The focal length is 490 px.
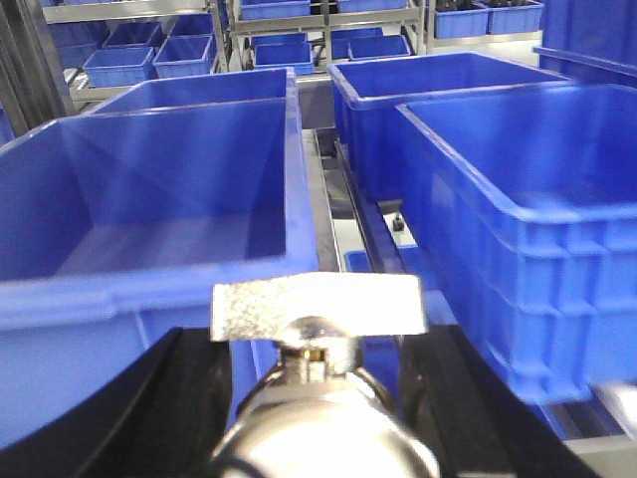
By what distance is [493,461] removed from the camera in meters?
0.070

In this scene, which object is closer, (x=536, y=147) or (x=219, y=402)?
(x=219, y=402)

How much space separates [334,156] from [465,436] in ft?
3.602

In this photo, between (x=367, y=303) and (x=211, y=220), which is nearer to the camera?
(x=367, y=303)

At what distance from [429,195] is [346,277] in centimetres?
48.0

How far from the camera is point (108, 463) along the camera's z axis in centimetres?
7.2

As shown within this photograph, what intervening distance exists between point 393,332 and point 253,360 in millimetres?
196

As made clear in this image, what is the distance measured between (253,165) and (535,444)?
0.652 m

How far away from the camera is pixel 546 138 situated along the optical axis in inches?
28.02

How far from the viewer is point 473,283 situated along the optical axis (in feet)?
1.455

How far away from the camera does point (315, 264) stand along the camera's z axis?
29.3 centimetres

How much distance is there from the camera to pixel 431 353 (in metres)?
0.100

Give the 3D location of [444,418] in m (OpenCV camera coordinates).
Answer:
(0.023, 0.034, 0.082)

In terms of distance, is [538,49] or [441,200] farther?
[538,49]

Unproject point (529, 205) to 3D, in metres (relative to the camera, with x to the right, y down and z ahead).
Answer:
(0.324, -0.017, 0.715)

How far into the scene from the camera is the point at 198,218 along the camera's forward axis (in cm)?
72.1

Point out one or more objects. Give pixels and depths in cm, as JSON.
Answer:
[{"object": "flat T-shaped handle", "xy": [317, 307], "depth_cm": 10.2}, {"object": "silvery valve", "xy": [319, 428], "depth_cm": 8.3}, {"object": "blue box", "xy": [149, 198], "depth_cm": 71.8}]

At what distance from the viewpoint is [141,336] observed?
0.293 metres
